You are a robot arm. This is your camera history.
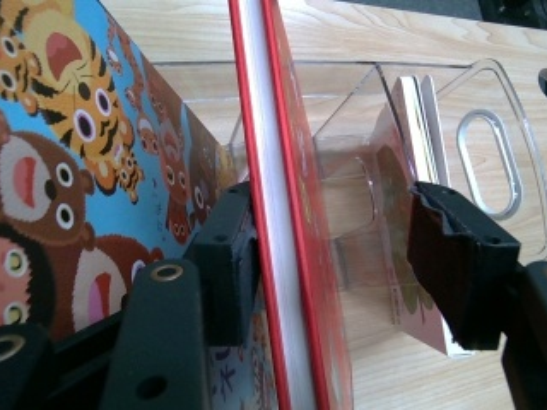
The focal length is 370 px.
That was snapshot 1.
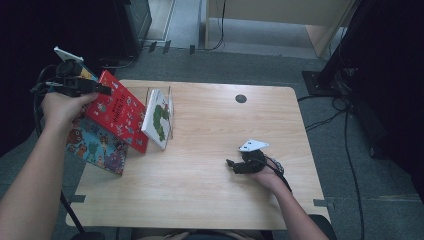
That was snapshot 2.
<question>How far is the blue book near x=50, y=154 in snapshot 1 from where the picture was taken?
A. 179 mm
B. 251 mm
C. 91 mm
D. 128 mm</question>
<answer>C. 91 mm</answer>
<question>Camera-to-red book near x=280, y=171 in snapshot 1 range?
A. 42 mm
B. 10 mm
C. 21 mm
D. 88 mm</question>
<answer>D. 88 mm</answer>
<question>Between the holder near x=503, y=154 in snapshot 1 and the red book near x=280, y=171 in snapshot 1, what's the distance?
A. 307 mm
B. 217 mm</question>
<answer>B. 217 mm</answer>
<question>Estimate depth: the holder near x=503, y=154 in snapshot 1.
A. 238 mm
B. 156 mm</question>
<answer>A. 238 mm</answer>
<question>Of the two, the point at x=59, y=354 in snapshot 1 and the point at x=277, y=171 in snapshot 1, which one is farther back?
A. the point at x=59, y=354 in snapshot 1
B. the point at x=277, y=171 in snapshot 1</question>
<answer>B. the point at x=277, y=171 in snapshot 1</answer>
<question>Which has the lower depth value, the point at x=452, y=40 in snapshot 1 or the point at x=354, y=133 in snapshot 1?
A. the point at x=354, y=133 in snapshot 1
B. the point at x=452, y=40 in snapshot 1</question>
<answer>A. the point at x=354, y=133 in snapshot 1</answer>
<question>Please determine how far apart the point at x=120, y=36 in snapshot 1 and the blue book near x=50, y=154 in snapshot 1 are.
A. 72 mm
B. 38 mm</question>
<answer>A. 72 mm</answer>
